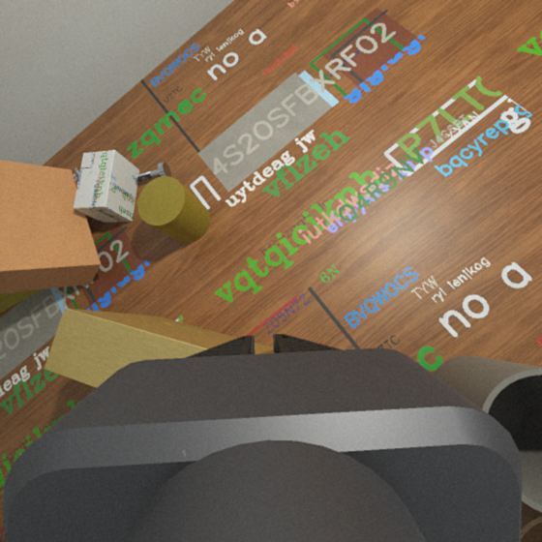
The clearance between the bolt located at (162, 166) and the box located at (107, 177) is 0.6 cm.
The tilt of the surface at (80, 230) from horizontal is 57 degrees.
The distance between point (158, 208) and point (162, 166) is 8.4 cm.
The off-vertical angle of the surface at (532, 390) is 0 degrees.
